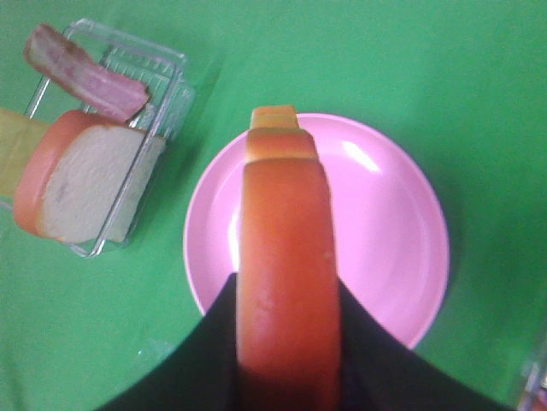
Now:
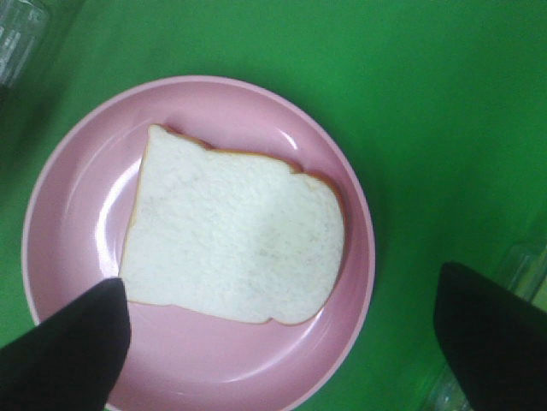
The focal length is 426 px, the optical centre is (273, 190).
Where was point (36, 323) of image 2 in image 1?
[193, 297]
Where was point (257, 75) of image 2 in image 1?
[340, 110]
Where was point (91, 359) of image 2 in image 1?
on the gripper
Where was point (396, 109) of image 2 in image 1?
[455, 120]
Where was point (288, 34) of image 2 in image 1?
[361, 77]
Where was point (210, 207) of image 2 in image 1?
hidden
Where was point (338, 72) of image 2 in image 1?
[403, 99]
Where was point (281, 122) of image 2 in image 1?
[360, 139]
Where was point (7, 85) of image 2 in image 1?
[169, 139]
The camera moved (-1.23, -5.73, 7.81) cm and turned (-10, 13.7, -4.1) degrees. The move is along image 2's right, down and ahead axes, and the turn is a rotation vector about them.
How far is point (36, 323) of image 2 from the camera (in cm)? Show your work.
Same point in image 1: (193, 297)
Lens distortion: small
With the camera's turn undone = (193, 297) rotated by (10, -13.7, 4.1) degrees = (79, 216)
Parallax in y = 216 - 323 = -107 px
Pixels from centre = 216 - 190 = 26 px
Depth = (focal length × move down - pixels from centre × move ahead) / parallax = (426 × (-5.73) - 26 × 7.81) / (-107) = (-2440.98 - 203.06) / (-107) = -2644.04 / (-107) = 24.7 cm
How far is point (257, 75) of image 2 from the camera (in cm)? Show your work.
Same point in image 1: (340, 110)
Lens distortion: small
With the camera's turn undone = (340, 110) rotated by (10, -13.7, 4.1) degrees = (247, 32)
Parallax in y = 32 - 75 = -43 px
Pixels from centre = 32 - 190 = -158 px
Depth = (focal length × move down - pixels from centre × move ahead) / parallax = (426 × (-5.73) - (-158) × 7.81) / (-43) = (-2440.98 - (-1233.98)) / (-43) = -1207 / (-43) = 28.1 cm
